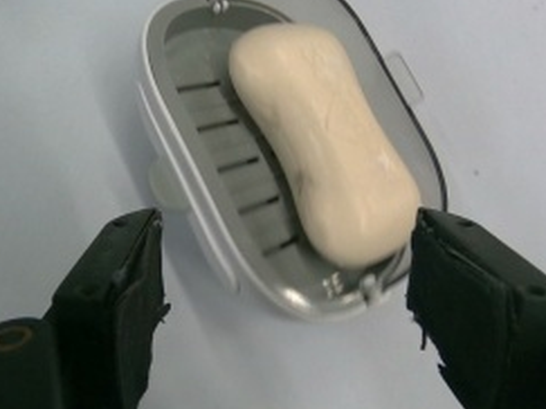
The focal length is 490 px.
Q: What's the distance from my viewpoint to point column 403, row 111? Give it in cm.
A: approx. 24.0 cm
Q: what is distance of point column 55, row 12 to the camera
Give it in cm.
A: approx. 21.8 cm
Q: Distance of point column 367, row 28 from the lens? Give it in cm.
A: approx. 24.8 cm
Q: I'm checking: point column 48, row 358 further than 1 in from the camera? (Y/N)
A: Y
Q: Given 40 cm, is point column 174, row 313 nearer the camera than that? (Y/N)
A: Y
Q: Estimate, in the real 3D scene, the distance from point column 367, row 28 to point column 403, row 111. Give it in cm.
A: approx. 4.6 cm
